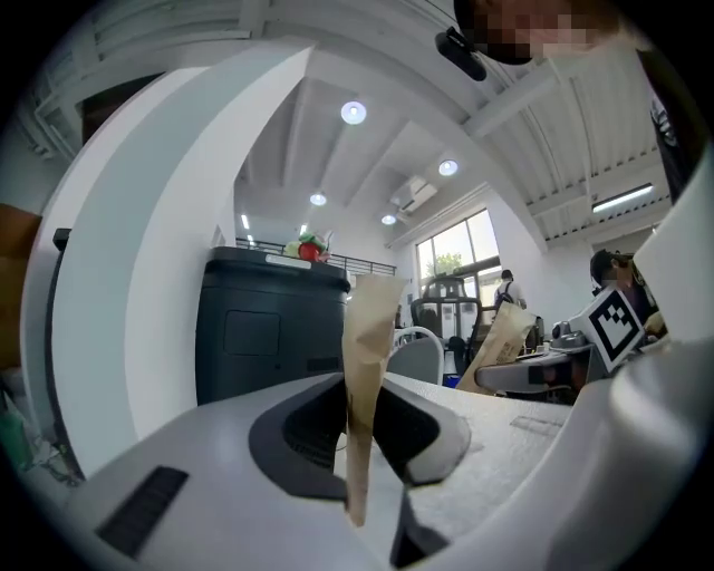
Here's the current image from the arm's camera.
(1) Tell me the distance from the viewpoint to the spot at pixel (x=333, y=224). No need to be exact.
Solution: 613 cm.
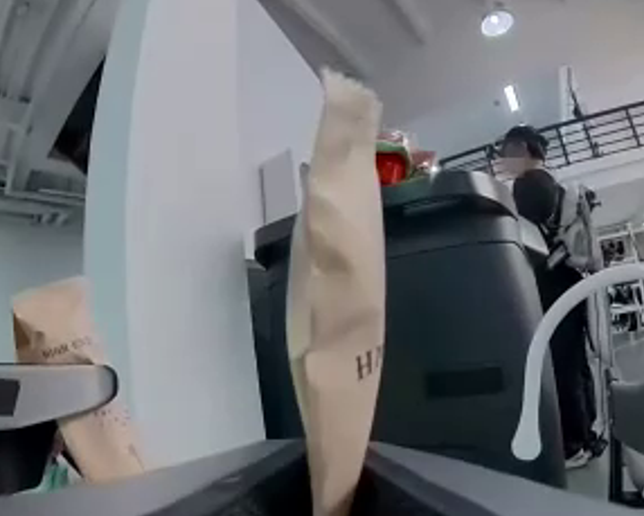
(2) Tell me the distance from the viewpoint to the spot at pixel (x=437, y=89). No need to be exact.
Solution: 545 cm.
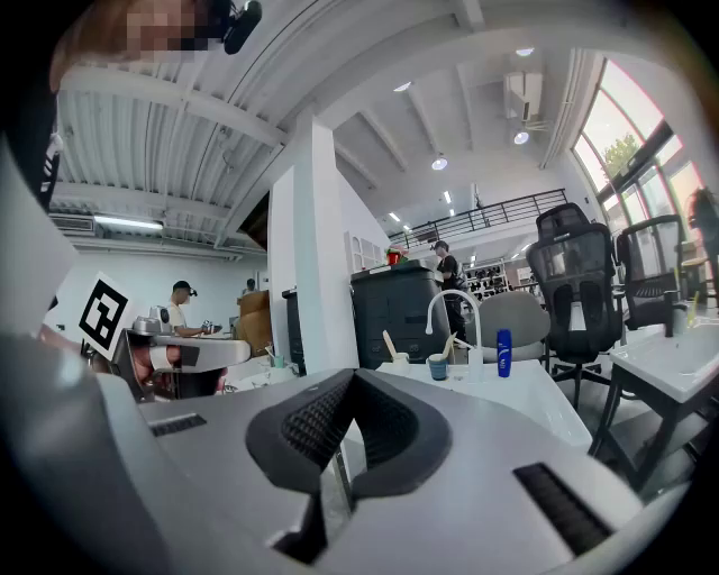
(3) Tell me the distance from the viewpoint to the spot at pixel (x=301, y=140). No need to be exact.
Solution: 105 cm.
